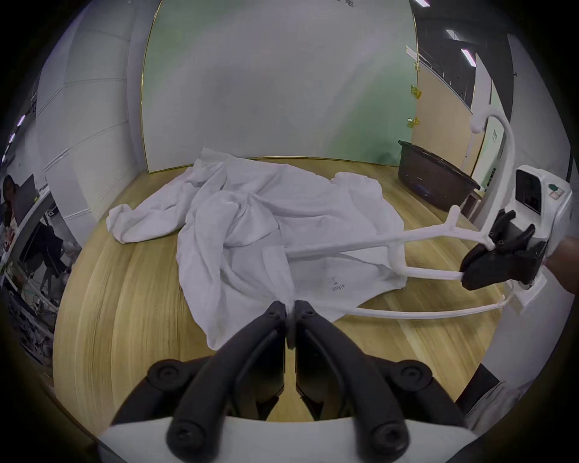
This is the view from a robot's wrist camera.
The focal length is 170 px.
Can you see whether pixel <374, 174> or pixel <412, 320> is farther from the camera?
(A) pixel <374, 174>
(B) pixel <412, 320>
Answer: A
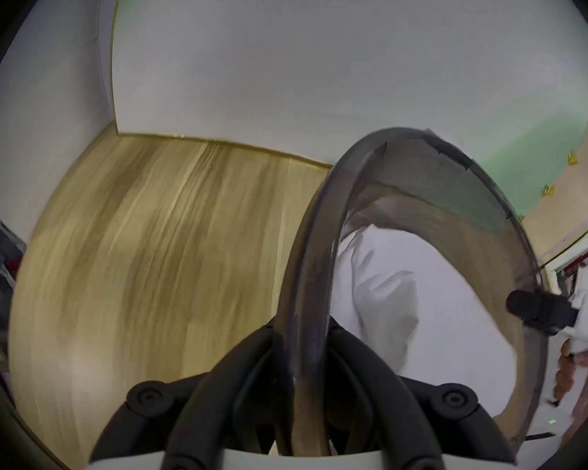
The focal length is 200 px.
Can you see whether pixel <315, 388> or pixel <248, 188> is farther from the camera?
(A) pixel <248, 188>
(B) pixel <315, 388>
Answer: A
